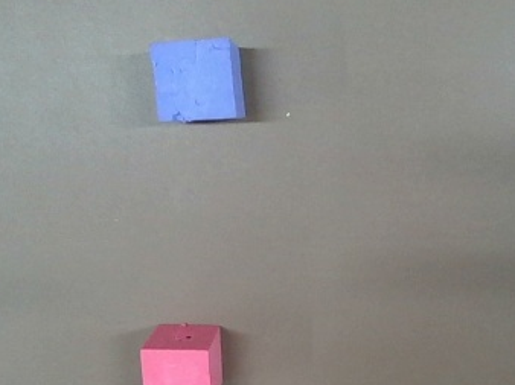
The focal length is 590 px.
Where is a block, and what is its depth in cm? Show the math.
Pixel: (198, 84)
Endpoints: (194, 39), (200, 120)
Size in the image = sqrt((200 - 194)**2 + (120 - 39)**2) = 81 px
Real size ~ 5.9 cm
Distance = focal length * real size / size in the image = 590 * 5.9 / 81 = 43.0 cm
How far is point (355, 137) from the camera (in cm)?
51.8
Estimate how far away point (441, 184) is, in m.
0.528
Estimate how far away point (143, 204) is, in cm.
53.4
